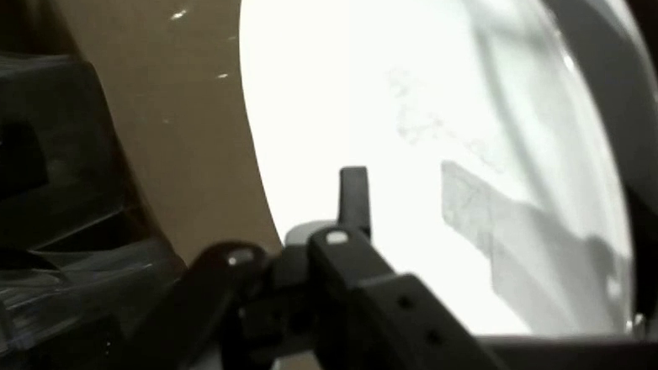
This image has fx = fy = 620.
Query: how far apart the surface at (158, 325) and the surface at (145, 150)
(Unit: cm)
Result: 40.8 cm
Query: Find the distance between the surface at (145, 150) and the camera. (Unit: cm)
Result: 49.2 cm
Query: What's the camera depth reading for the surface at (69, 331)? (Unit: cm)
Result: 46.9 cm
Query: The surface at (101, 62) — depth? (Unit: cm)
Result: 50.8 cm
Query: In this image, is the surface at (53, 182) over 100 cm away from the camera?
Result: no
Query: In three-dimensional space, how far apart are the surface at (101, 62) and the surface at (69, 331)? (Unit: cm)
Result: 21.0 cm
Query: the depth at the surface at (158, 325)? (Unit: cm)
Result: 10.3 cm
